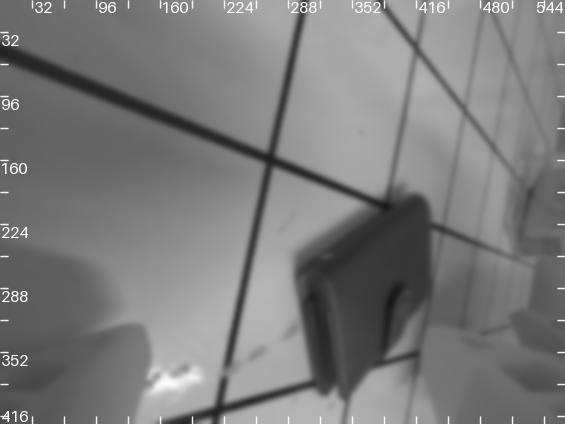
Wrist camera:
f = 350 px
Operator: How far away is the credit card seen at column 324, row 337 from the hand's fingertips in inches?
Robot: 3.1
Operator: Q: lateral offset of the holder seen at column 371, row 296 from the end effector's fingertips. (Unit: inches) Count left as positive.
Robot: -1.8
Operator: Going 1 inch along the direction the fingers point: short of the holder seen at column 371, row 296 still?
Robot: yes
